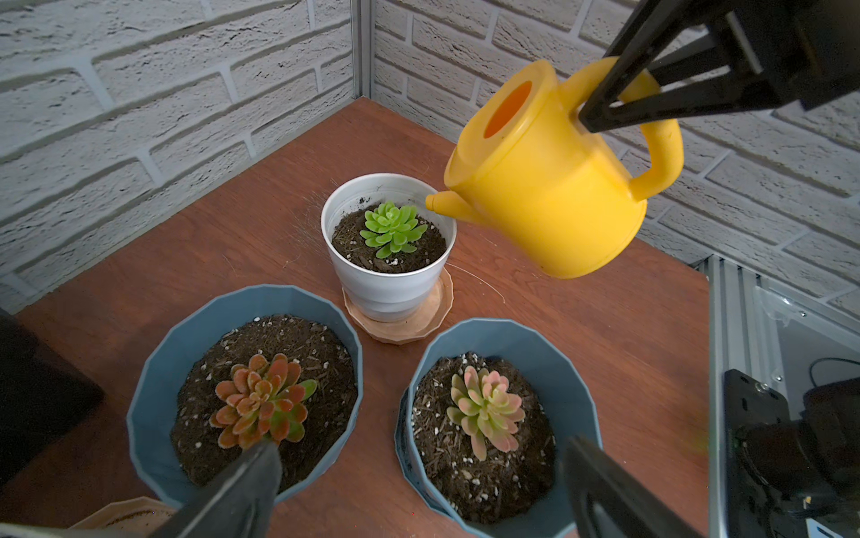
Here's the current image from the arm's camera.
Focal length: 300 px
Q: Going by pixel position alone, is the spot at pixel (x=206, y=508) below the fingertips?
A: yes
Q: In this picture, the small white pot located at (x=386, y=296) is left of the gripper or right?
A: left
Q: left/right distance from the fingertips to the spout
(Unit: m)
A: right by 0.018 m
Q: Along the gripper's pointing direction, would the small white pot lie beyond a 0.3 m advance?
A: no
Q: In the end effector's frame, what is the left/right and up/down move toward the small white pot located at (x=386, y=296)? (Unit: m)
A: left by 0.036 m, down by 0.060 m
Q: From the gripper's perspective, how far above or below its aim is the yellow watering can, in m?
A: up by 0.055 m
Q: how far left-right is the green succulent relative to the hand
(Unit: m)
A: left by 0.032 m
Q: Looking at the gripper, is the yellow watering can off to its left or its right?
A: right
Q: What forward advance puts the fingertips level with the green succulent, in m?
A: 0.238 m
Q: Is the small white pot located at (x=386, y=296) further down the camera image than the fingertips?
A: no
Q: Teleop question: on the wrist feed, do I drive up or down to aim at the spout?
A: up
